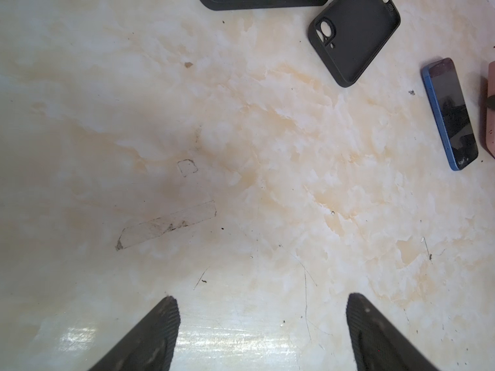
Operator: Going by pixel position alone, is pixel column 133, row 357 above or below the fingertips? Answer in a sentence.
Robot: In the picture, pixel column 133, row 357 is below the fingertips.
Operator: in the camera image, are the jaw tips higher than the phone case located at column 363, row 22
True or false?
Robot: False.
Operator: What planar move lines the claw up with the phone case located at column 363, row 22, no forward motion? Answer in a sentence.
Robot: Move 125mm to the right and 135mm up to align with the phone case located at column 363, row 22.
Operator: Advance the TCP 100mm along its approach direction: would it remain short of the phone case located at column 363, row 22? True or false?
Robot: True.
